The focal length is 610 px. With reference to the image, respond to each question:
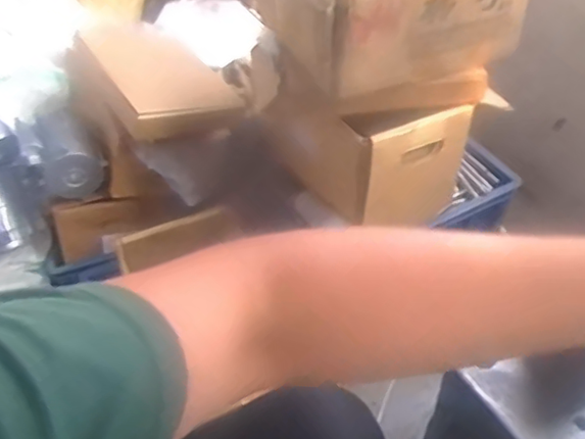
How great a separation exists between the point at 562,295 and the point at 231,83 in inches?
39.45

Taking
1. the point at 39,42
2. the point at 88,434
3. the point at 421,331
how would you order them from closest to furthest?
the point at 88,434, the point at 421,331, the point at 39,42

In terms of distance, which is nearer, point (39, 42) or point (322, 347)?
point (322, 347)

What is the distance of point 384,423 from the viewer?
987 millimetres

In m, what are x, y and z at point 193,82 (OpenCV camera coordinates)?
(-0.191, -0.265, 1.175)

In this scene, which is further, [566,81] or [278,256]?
[566,81]

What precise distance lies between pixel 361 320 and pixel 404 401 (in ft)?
2.241

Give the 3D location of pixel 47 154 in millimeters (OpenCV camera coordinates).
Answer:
(-365, -97, 914)

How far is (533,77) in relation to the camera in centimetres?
126.6

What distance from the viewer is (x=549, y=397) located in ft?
1.831

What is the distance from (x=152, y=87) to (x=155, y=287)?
87.2 centimetres

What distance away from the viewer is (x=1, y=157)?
0.956 metres

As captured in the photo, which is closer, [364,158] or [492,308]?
[492,308]

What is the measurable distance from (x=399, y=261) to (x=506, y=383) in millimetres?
292

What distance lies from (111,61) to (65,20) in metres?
0.269

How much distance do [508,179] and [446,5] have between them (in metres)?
0.390

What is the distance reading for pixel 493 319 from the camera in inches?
14.33

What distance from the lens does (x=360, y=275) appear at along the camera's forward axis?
348mm

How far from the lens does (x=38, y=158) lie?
91.4 cm

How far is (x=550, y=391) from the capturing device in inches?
22.08

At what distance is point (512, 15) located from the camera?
29.94 inches

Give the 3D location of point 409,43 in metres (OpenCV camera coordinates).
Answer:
(0.142, -0.213, 0.727)

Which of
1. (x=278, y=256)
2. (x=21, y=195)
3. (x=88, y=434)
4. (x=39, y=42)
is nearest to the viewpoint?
(x=88, y=434)
